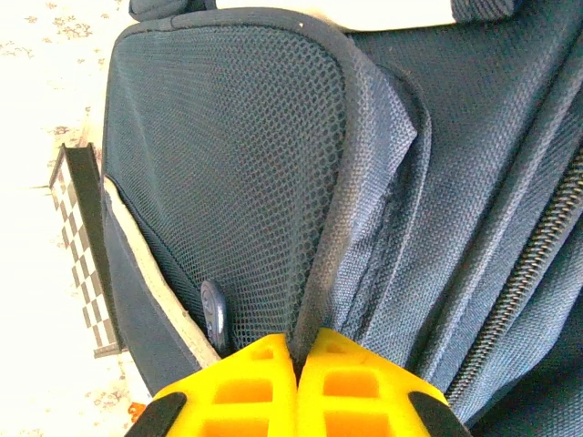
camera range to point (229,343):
12 cm
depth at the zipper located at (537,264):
10 cm
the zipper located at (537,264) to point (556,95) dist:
4 cm
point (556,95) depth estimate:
9 cm
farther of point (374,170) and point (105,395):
Point (105,395)
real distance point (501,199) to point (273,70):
7 cm
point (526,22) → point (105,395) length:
85 cm
